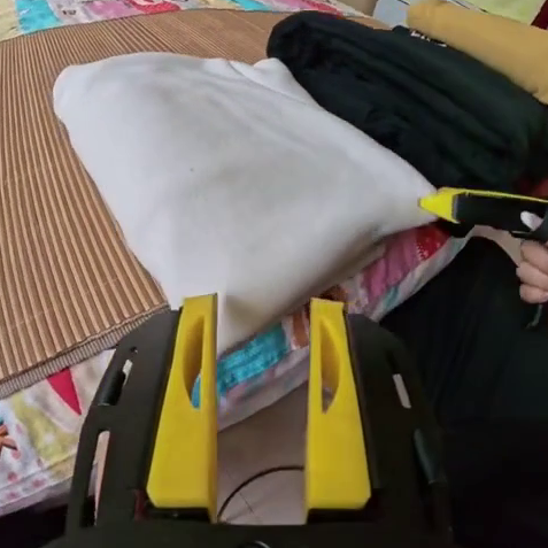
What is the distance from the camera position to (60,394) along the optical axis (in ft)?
0.822

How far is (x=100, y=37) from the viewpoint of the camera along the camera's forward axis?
73.8cm

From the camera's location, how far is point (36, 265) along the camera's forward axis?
0.989ft

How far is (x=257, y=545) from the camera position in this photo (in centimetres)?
4.4

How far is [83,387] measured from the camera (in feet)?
0.851

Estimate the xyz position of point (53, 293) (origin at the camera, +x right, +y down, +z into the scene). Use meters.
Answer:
(-0.229, 0.016, 0.293)

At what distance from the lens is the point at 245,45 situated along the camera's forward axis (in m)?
0.826

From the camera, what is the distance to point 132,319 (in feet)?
0.974

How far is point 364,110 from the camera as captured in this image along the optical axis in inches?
19.18

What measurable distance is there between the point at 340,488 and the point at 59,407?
292 millimetres

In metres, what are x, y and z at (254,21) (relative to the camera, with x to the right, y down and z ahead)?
(-0.067, -0.951, 1.022)

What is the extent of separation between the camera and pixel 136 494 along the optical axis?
0.183ft

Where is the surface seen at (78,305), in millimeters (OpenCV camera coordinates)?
(-198, 28, 294)
